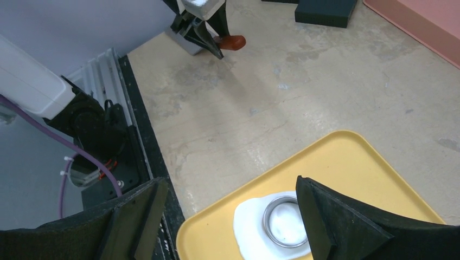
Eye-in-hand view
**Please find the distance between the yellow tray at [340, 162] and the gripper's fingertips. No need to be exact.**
24 centimeters

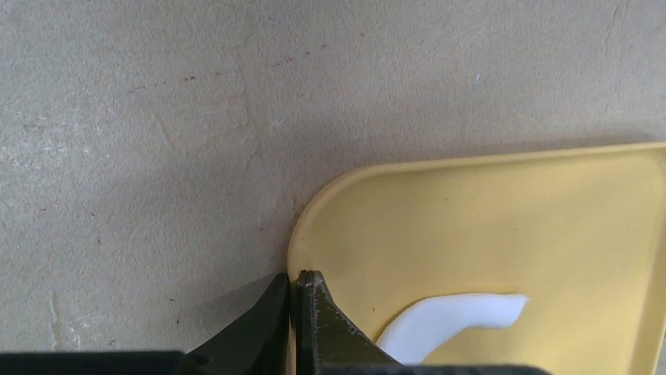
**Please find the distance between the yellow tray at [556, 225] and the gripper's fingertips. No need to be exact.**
13 centimeters

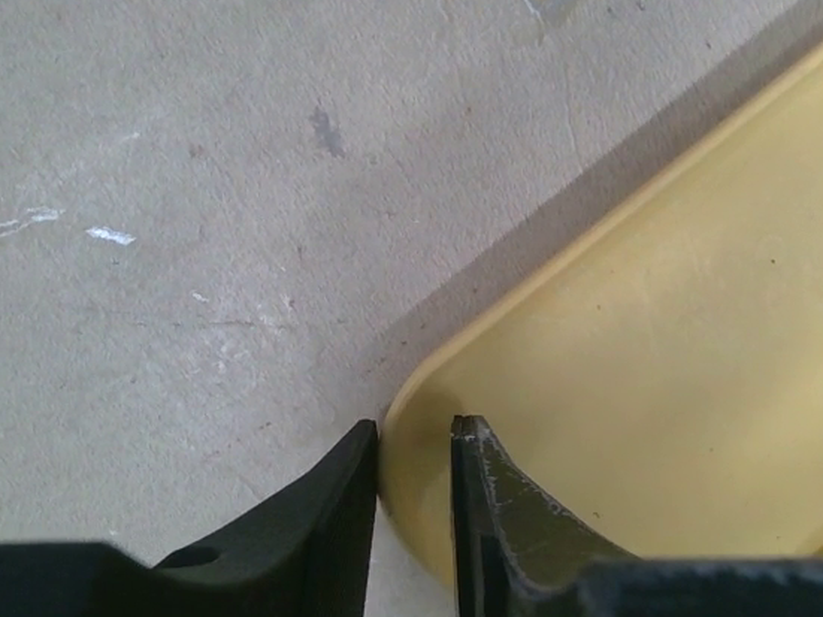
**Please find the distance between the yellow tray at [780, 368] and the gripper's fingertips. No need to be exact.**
9 centimeters

